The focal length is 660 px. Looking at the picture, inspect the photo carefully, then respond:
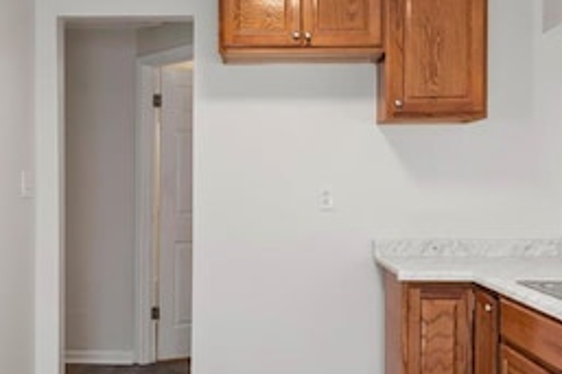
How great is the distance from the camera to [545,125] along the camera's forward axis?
11.3 feet

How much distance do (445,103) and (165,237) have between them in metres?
2.33

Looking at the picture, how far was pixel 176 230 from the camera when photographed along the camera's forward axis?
469 centimetres

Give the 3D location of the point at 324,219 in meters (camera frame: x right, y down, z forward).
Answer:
(0.22, 0.17, 3.40)

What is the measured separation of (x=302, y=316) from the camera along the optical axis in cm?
340

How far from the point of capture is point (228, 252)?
11.1ft

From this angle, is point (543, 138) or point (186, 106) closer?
point (543, 138)

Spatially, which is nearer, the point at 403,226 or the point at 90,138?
the point at 403,226

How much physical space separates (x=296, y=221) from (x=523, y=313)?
4.43 feet

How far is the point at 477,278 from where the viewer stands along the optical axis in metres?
2.69

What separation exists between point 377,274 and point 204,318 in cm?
92

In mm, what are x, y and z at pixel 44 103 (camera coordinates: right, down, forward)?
(-1226, -427, 3380)

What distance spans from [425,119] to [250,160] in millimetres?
893

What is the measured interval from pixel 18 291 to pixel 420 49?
87.6 inches

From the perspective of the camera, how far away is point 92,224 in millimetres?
4711

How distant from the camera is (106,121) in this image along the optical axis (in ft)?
15.5

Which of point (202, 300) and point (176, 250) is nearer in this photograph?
point (202, 300)

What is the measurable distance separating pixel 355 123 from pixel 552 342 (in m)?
1.62

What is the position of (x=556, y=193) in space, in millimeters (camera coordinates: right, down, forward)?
(1408, 37, 3424)

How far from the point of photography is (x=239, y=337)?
3.39 metres

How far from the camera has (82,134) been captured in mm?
4713
